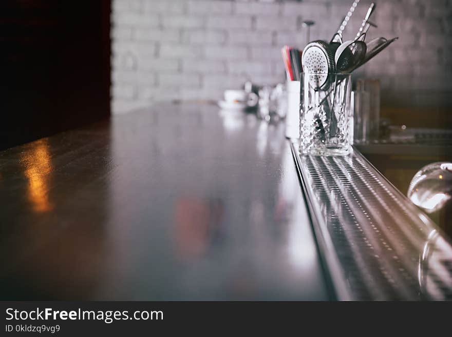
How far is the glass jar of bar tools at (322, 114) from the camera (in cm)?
128.7
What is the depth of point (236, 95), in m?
2.86
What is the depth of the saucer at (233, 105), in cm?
285.0
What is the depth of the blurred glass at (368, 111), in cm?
174.4
